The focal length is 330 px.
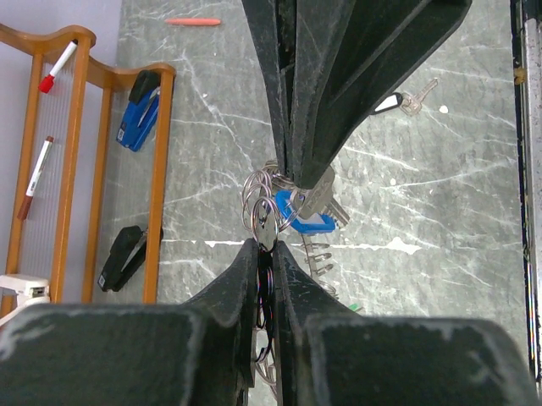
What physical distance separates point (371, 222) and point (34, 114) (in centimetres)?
57.2

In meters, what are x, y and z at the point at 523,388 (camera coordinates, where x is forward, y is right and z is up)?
(0.030, 0.023, -0.017)

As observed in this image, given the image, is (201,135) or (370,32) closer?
(370,32)

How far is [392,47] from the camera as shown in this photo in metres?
0.11

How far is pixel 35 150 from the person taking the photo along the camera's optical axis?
1.791ft

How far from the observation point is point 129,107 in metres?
0.60

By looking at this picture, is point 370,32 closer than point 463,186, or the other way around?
point 370,32

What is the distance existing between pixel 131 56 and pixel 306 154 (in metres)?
0.73

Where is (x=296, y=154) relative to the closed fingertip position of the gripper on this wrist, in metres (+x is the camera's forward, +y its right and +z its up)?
(-0.038, 0.008, 0.036)

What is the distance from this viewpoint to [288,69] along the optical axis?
0.313ft

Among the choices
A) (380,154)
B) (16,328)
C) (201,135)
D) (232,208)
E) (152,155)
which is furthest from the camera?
(152,155)

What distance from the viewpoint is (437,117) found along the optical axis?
1.349ft

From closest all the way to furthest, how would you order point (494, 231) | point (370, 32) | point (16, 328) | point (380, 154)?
point (16, 328) → point (370, 32) → point (494, 231) → point (380, 154)

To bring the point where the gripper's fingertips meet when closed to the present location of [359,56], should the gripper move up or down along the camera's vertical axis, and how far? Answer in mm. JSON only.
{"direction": "up", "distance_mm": 63}

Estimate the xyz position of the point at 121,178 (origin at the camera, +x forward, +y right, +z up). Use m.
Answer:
(0.666, -0.300, 0.055)

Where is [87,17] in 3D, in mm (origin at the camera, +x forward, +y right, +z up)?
(685, -381, 393)

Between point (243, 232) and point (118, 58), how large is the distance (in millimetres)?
503

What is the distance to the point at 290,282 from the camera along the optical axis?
0.310 feet

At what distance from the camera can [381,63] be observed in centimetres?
11.2

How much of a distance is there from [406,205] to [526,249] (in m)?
0.13

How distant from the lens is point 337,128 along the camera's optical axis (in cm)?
11.6

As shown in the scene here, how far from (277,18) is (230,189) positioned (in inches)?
18.15

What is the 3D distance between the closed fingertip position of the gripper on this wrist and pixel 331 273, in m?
0.32

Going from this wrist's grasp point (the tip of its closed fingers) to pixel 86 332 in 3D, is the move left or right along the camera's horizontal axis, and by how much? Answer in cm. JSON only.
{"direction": "left", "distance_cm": 2.0}

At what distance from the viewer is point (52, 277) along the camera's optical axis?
1.545 ft

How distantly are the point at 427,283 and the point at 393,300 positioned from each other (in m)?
0.05
